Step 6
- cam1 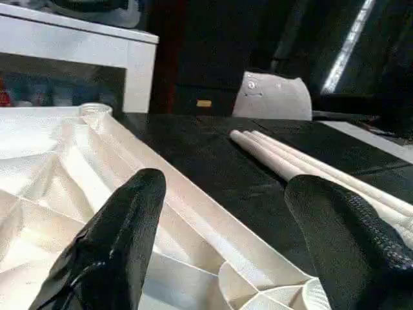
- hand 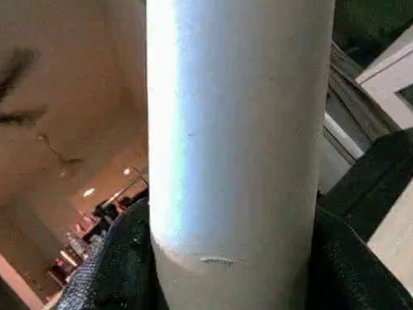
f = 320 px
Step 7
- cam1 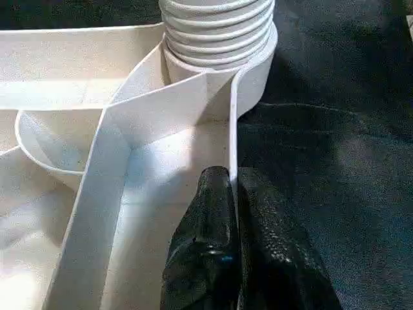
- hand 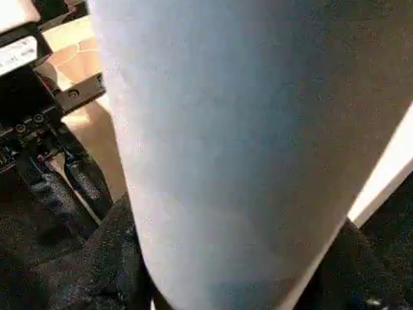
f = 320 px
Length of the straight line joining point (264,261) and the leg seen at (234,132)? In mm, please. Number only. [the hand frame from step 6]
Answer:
28
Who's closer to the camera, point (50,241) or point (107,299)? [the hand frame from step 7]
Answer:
point (107,299)
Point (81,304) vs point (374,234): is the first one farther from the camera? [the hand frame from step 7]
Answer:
No
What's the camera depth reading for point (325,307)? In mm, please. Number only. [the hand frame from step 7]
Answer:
76
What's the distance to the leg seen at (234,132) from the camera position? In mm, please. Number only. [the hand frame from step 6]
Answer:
64
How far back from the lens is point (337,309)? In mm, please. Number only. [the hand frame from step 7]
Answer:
72
